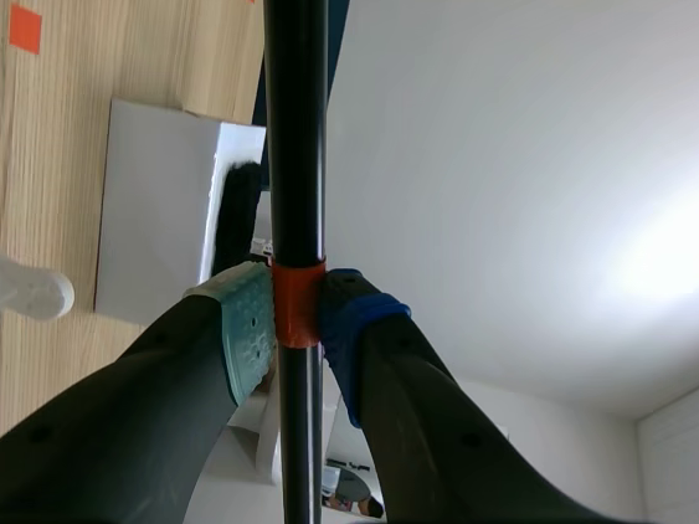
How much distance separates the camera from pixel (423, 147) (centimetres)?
151.9 centimetres, roughly.
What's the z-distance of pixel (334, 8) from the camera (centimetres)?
Roughly 69.3 centimetres.
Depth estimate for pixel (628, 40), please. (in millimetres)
Looks like 1158 millimetres.
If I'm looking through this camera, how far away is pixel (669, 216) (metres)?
Roughly 1.518 metres from the viewpoint.
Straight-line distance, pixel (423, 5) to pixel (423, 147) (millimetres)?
I get 426 millimetres.
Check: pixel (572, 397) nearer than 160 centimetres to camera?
No
